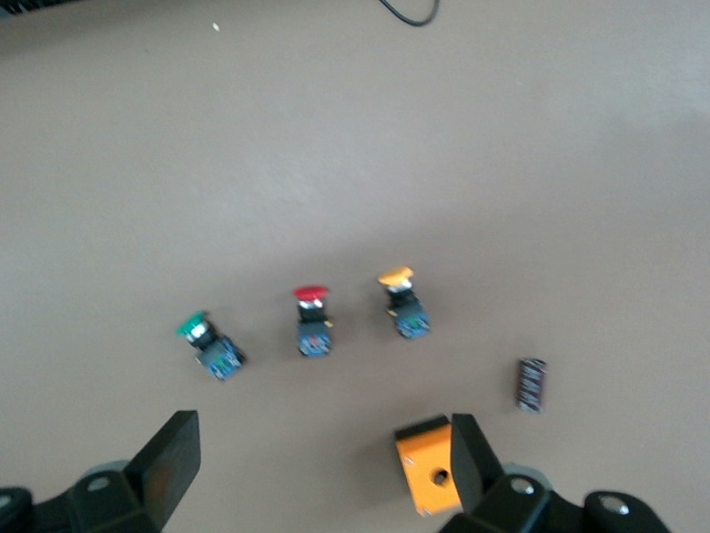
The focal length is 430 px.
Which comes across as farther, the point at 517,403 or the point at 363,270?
the point at 517,403

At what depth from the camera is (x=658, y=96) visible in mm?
522

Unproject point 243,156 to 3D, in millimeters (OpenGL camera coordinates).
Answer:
(-131, 129, -492)

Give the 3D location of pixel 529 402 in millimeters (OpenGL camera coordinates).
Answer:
(216, -168, -536)

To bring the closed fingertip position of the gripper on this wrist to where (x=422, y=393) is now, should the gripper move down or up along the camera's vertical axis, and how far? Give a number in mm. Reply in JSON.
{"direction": "down", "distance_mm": 99}

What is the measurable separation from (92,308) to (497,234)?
491 millimetres

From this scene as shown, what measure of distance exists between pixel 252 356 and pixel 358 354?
130 mm

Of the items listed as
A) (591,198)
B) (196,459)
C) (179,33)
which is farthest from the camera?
(591,198)

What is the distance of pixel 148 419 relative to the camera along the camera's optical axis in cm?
52.1

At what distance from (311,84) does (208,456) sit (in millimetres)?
466

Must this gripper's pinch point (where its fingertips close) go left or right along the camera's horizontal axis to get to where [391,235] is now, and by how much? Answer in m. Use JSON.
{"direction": "right", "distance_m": 0.051}

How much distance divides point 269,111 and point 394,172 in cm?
16.0

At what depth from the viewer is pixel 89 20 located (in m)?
0.462

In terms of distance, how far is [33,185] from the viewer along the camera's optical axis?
47.7 cm

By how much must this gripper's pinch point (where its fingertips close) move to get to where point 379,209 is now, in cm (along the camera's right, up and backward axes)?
(3.7, 13.0, -34.8)

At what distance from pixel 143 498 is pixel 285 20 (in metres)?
0.499

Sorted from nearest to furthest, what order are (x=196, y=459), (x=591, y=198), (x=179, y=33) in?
(x=196, y=459)
(x=179, y=33)
(x=591, y=198)

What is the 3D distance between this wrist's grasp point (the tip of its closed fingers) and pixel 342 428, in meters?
0.403

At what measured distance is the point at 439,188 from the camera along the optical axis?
514 millimetres

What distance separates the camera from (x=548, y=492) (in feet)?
0.341

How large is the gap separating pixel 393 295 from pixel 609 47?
15.58 inches

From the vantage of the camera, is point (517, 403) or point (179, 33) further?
point (517, 403)

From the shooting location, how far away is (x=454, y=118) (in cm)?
50.6

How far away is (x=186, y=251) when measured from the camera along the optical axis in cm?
50.0

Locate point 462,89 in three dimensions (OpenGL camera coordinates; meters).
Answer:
(0.123, 0.210, -0.503)

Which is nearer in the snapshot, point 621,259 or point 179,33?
point 179,33

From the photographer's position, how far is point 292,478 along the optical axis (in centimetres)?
54.4
